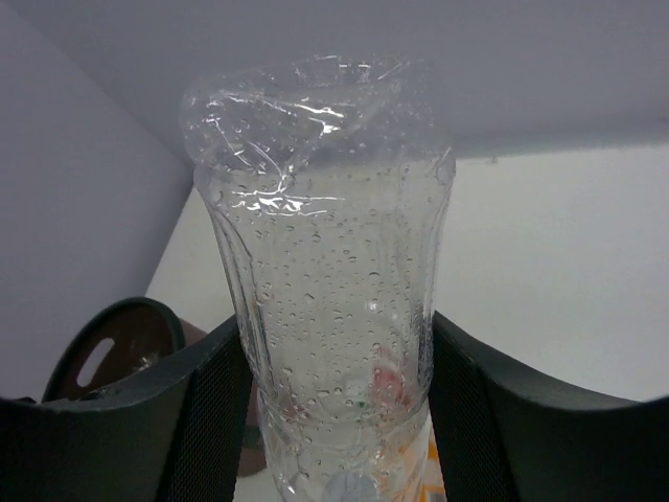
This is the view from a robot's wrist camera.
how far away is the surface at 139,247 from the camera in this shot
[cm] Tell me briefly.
From the viewpoint of this photo, the surface at 139,247 is 87.6 centimetres away.
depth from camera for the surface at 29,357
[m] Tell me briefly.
The estimated depth of the surface at 29,357 from the camera is 0.701 metres.
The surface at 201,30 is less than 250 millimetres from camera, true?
No
